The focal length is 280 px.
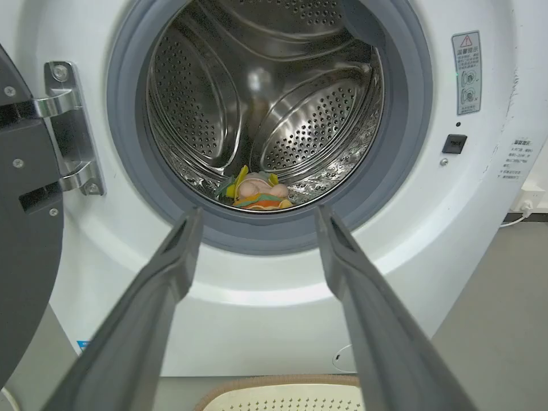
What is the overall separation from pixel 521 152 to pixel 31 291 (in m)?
0.533

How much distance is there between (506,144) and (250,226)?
32.4 cm

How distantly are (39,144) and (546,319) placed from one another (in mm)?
1075

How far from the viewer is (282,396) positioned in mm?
413

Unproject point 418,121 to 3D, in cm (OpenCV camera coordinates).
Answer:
(15.2, -8.9, 29.6)

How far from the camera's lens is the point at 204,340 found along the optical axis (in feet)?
1.468

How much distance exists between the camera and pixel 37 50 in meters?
0.234

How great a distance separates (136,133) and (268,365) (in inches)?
17.31

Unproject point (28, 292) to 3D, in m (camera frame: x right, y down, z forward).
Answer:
(-0.237, 0.084, 0.256)

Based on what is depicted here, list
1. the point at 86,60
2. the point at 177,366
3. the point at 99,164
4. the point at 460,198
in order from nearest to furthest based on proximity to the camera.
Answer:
the point at 86,60
the point at 99,164
the point at 460,198
the point at 177,366

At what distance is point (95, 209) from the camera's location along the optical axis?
12.86 inches

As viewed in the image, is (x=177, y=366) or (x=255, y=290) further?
(x=177, y=366)

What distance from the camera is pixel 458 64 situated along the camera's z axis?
27.2 centimetres

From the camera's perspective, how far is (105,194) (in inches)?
12.58

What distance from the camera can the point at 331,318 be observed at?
436 mm

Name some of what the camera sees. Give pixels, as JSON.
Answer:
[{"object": "drum", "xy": [306, 129]}]

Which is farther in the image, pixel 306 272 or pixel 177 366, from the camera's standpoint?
pixel 177 366

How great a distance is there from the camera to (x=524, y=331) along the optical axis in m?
0.672
